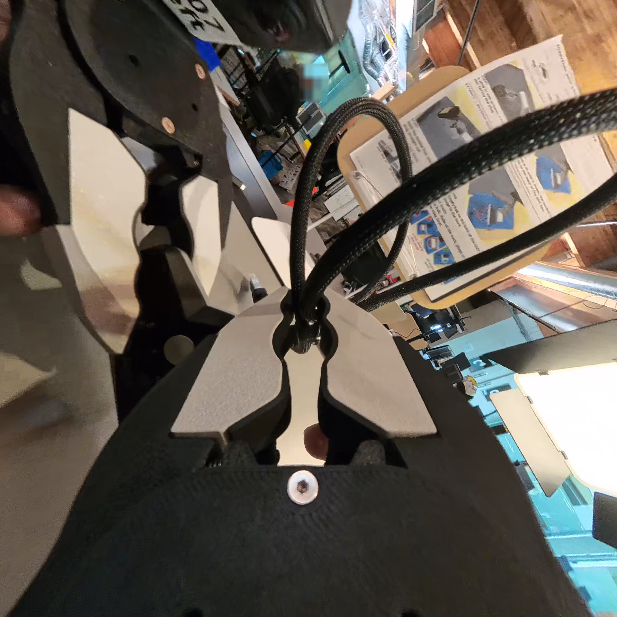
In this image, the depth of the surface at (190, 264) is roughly 128mm.
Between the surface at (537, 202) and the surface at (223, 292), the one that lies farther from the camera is the surface at (537, 202).
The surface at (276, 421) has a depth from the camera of 72mm.
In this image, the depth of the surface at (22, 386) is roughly 122mm.
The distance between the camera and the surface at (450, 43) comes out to 3863mm.
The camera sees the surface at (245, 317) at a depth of 104mm.
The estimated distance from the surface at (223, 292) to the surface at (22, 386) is 164mm.
